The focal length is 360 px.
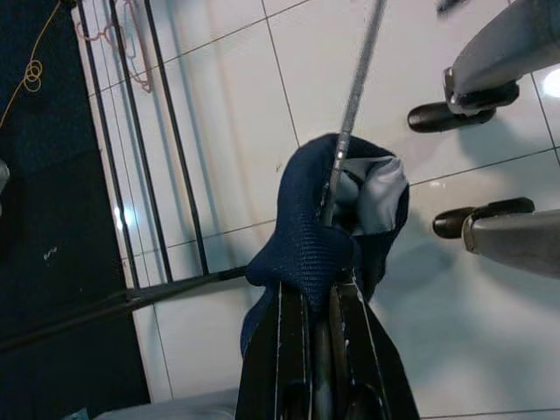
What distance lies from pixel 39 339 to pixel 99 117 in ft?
2.641

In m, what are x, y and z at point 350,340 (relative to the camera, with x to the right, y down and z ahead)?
(0.013, 0.027, 0.073)

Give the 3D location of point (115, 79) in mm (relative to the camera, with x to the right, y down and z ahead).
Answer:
(-513, -396, 1055)

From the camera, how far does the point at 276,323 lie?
0.258 ft

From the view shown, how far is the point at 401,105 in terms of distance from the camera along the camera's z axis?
0.857m

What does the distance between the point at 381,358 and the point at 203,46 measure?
1.084 metres

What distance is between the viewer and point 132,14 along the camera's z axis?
3.429ft

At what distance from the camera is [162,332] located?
1026 mm

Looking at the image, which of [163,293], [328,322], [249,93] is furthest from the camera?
[249,93]

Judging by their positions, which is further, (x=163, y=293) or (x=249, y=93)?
(x=249, y=93)

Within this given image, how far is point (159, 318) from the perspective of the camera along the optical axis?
3.375 feet

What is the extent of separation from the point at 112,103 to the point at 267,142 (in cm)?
50.5

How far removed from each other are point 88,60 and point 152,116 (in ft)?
0.944

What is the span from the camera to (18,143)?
115.7 cm

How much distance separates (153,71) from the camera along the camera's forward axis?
1.029 metres

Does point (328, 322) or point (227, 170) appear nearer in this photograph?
point (328, 322)

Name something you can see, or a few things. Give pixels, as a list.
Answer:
- garment (315, 236)

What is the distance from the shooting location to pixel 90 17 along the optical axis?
1.074m
